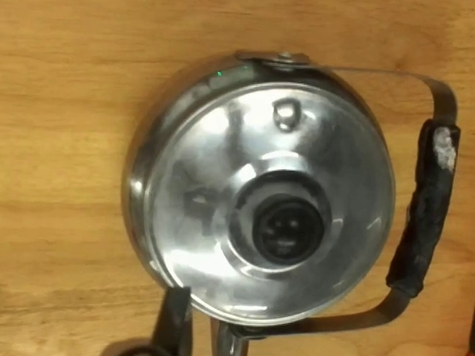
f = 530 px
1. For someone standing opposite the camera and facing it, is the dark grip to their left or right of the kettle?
Left.
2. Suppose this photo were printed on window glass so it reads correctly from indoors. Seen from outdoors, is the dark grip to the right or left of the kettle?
Left.
